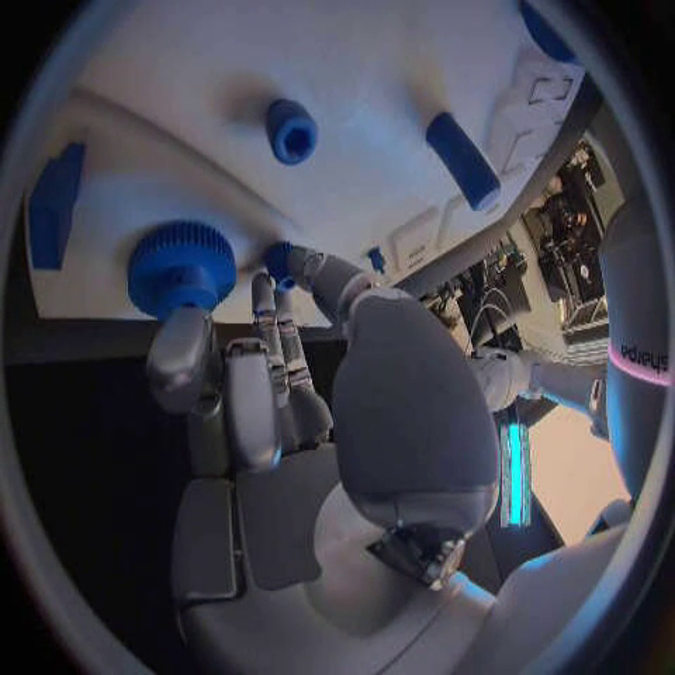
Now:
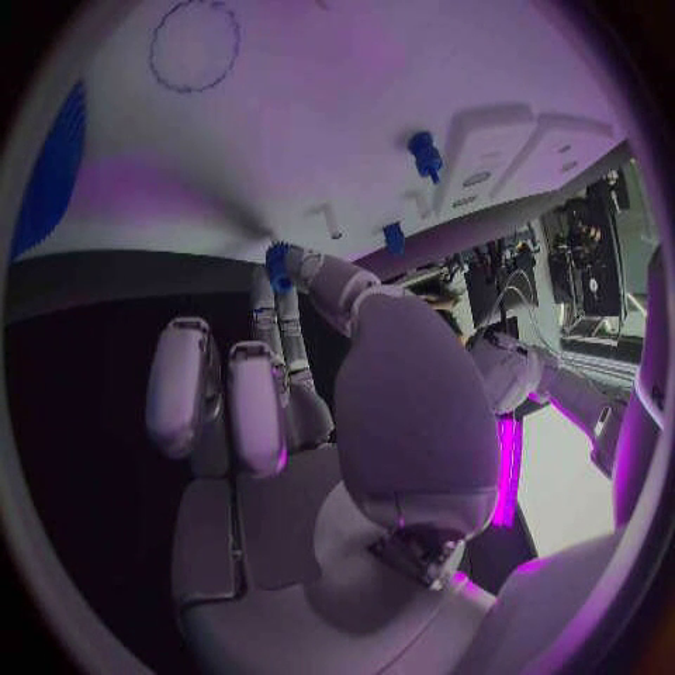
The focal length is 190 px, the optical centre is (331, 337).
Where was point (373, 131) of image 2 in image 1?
[345, 257]
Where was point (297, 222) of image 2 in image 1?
[308, 302]
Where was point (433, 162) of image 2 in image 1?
[380, 261]
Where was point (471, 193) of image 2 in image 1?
[420, 255]
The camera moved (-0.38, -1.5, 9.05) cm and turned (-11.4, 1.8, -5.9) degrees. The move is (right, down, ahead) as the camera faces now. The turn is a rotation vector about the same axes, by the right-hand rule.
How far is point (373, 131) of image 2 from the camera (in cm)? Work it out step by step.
Same point in image 1: (345, 257)
Lens distortion: too large to triangulate
Depth by eye ≈ 6.8 cm
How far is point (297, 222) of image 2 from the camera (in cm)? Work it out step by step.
Same point in image 1: (308, 302)
Lens distortion: too large to triangulate
Depth by eye ≈ 12.8 cm
